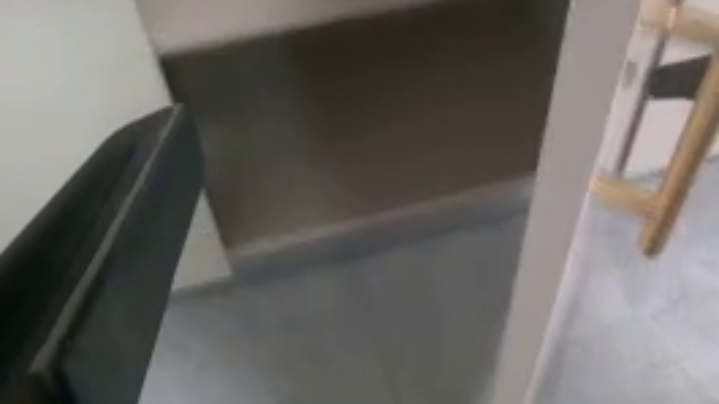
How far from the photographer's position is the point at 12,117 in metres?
0.520

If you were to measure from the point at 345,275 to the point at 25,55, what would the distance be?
42.8cm

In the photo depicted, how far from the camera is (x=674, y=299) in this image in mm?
831

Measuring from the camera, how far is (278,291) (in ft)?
2.775

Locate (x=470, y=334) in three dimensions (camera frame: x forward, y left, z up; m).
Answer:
(0.825, -0.106, -0.124)

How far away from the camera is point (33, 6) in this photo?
457 millimetres

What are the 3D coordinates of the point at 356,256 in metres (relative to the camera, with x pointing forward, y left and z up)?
(0.858, 0.000, -0.051)

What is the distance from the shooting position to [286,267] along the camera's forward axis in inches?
33.81

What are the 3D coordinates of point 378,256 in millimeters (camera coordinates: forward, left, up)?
(857, -21, -51)

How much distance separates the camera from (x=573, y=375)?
80.3cm

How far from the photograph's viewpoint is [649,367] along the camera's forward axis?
0.802 meters

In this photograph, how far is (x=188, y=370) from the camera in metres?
0.819

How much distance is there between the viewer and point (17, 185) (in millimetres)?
574
